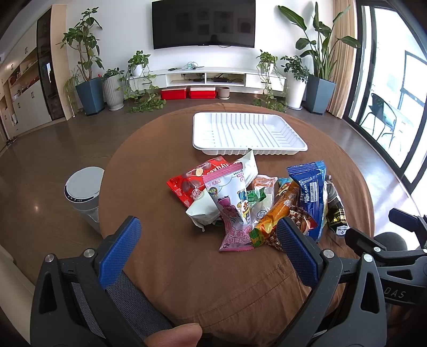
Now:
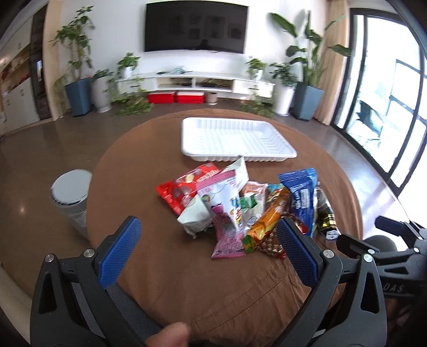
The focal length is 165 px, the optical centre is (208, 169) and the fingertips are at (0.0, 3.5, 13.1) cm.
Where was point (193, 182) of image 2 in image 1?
[202, 176]
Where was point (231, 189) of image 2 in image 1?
[239, 181]
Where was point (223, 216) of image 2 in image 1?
[230, 209]
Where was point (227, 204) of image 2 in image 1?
[234, 197]
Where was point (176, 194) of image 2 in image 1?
[186, 188]
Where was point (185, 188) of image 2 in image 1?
[194, 181]
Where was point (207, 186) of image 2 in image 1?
[214, 179]
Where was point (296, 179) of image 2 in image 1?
[305, 172]
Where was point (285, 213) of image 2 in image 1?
[293, 206]
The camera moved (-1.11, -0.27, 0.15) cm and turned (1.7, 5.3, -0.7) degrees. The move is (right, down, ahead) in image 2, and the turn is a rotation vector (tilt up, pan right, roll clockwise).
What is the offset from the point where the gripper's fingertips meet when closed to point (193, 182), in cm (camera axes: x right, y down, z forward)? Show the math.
Same point in image 1: (202, 176)
Lens distortion: small
With the camera's turn undone = (202, 176) rotated by (-1.7, -5.3, 0.7) degrees = (186, 181)
Shift in x = 186 - 193 = -7 px, too small to triangulate
Depth by eye ≈ 28.8 cm
Right of the camera = (x - centre x) * depth / focal length = (193 - 208) * 28.8 / 165 = -2.6 cm
Down from the camera = (y - centre y) * depth / focal length = (182 - 169) * 28.8 / 165 = 2.3 cm
From the fingertips = (right, down, depth) - fingertips = (-2.6, 2.3, 28.8) - (0.0, 3.5, 13.1) = (-2.6, -1.2, 15.7) cm
Between the fingers? no
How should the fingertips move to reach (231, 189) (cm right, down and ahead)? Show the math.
Same point in image 1: (239, 181)
Lens distortion: small
With the camera's turn undone = (239, 181) rotated by (-1.7, -5.3, 0.7) degrees = (223, 186)
Shift in x = 223 - 231 = -8 px, too small to triangulate
Depth by eye ≈ 21.7 cm
Right of the camera = (x - centre x) * depth / focal length = (231 - 208) * 21.7 / 165 = 3.0 cm
Down from the camera = (y - centre y) * depth / focal length = (189 - 169) * 21.7 / 165 = 2.6 cm
From the fingertips = (right, down, depth) - fingertips = (3.0, 2.6, 21.7) - (0.0, 3.5, 13.1) = (3.0, -0.9, 8.6) cm
Between the fingers? no
